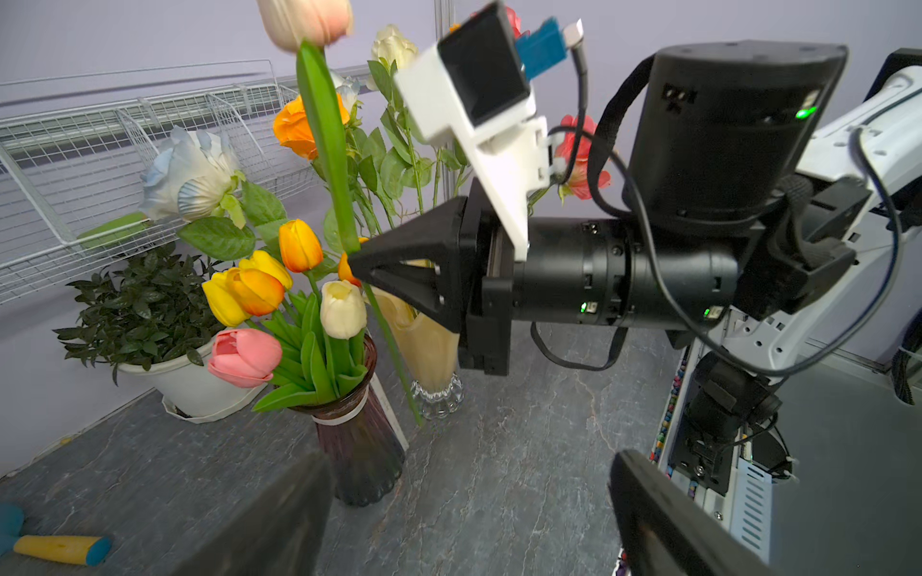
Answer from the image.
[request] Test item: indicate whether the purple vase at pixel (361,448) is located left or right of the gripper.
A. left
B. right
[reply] A. left
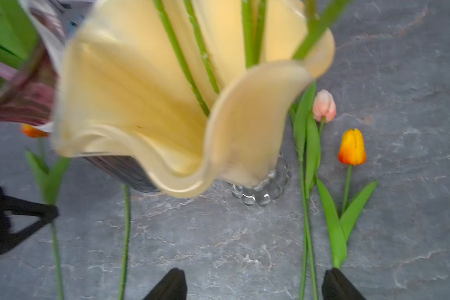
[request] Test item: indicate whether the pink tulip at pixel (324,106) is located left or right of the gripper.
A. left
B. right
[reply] B. right
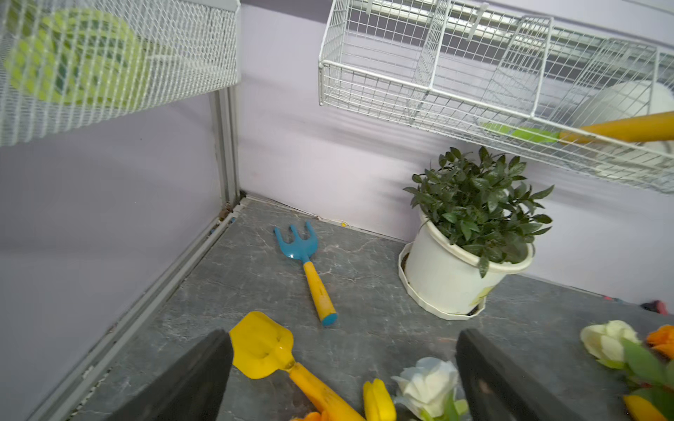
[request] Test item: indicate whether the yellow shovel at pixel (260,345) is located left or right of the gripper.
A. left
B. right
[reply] A. left
